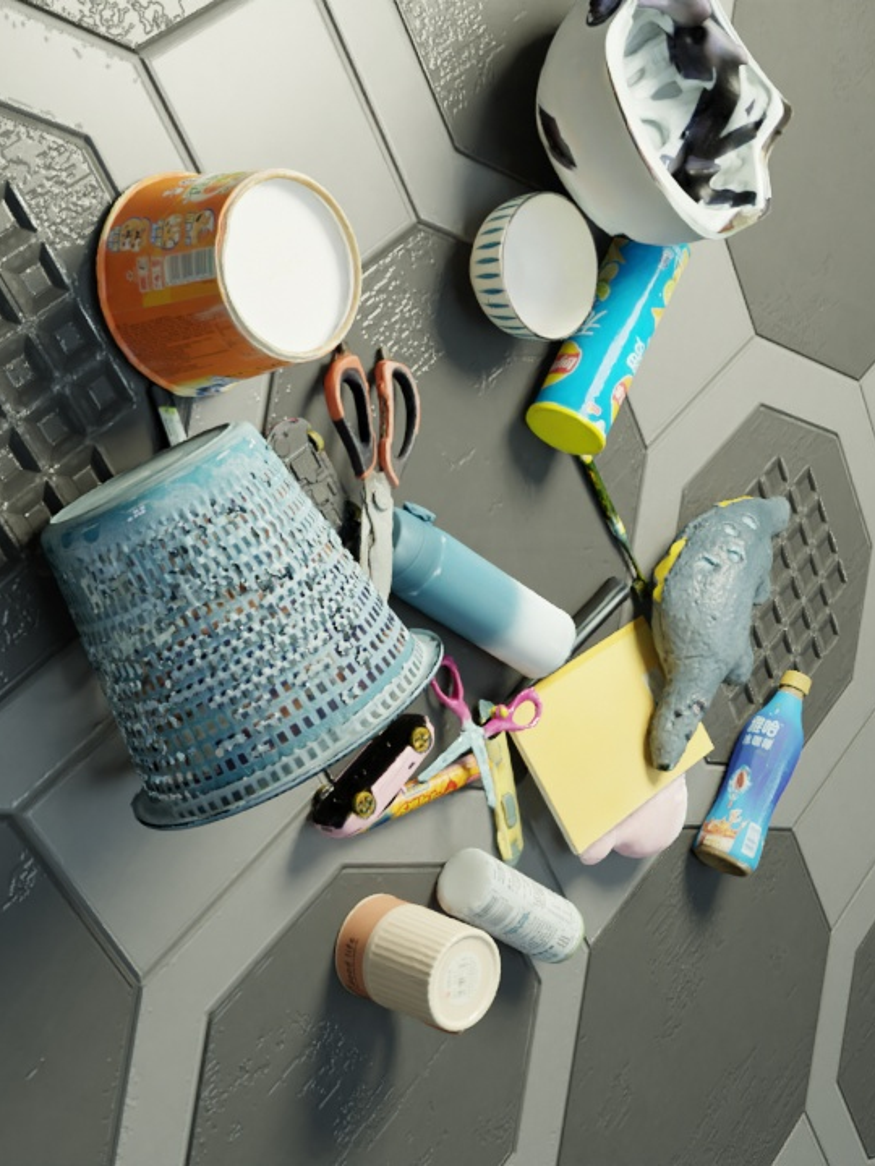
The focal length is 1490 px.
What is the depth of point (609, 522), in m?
1.34
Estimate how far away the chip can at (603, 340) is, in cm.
128.0
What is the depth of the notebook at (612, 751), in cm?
133.8
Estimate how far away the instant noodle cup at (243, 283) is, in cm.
97.1
